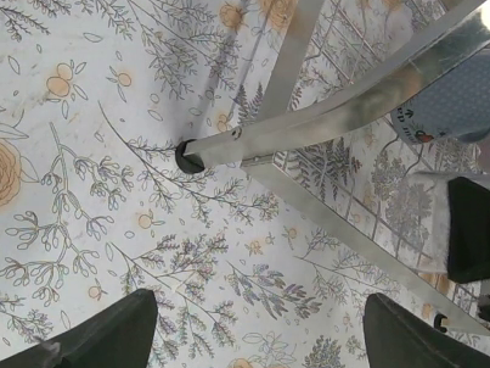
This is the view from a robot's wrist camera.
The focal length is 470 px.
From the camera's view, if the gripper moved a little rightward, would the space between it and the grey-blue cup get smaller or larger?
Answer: smaller
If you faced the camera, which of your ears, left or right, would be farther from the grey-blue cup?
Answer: right
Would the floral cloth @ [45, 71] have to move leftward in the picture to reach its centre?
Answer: no
